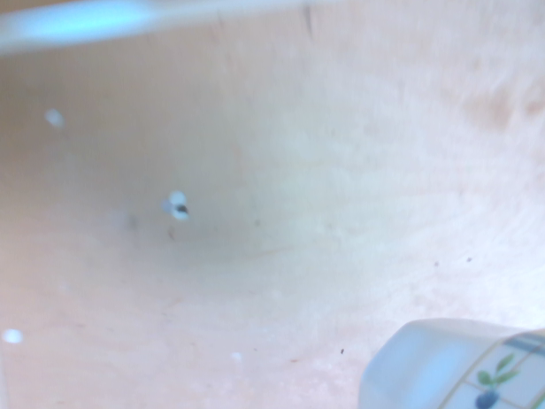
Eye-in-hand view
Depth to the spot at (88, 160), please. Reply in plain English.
In this image, the depth of the spot at (88, 160) is roughly 308 mm.
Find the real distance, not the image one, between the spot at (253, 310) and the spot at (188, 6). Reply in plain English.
As the crow flies, the spot at (253, 310) to the spot at (188, 6) is 176 mm.
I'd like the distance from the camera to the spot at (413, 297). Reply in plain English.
The distance between the lens and the spot at (413, 297) is 305 mm.
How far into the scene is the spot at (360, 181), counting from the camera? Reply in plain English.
The scene depth at the spot at (360, 181) is 306 mm.
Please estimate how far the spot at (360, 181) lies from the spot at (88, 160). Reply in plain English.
The Euclidean distance from the spot at (360, 181) to the spot at (88, 160) measures 156 mm.
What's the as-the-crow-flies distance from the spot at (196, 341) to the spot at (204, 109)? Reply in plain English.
The direct distance between the spot at (196, 341) and the spot at (204, 109) works out to 132 mm.
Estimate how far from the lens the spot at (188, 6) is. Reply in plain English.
The distance between the lens and the spot at (188, 6) is 307 mm.
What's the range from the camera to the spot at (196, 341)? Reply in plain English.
Seen from the camera, the spot at (196, 341) lies at a depth of 304 mm.
